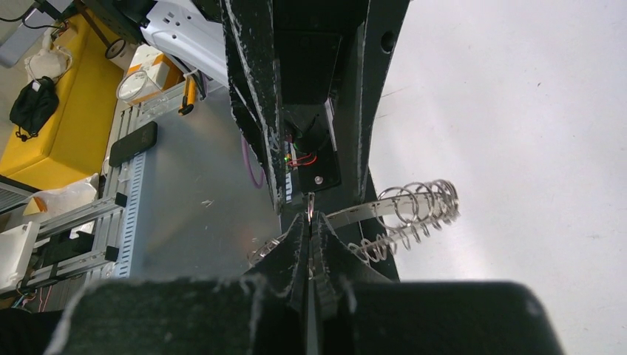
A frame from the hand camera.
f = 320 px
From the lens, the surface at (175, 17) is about 434 mm away.
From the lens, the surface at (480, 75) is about 514 mm away.
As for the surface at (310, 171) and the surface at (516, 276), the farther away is the surface at (310, 171).
